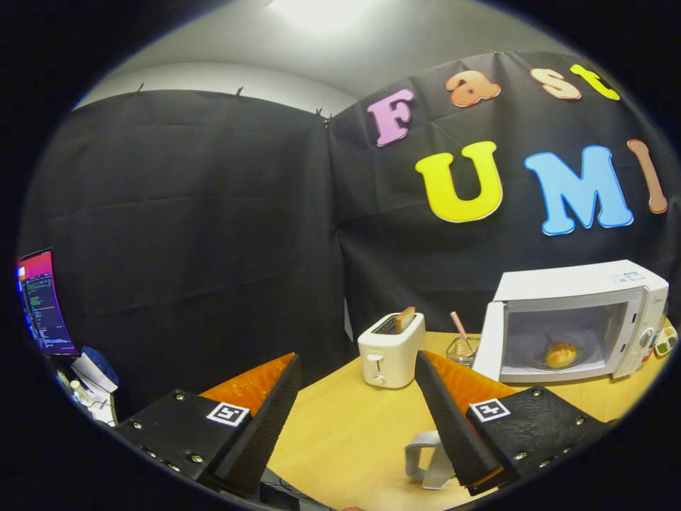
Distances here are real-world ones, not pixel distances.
Pixel (187, 319) from pixel (282, 344), distance? No need to be exact. Answer: roughly 38 cm
does the white toaster sit further than 35 cm away from the lens
Answer yes or no. Answer: Yes.
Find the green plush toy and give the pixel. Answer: I can't tell, because I don't see any green plush toy.
Give the pixel coordinates of the wooden counter. Answer: (338, 425)
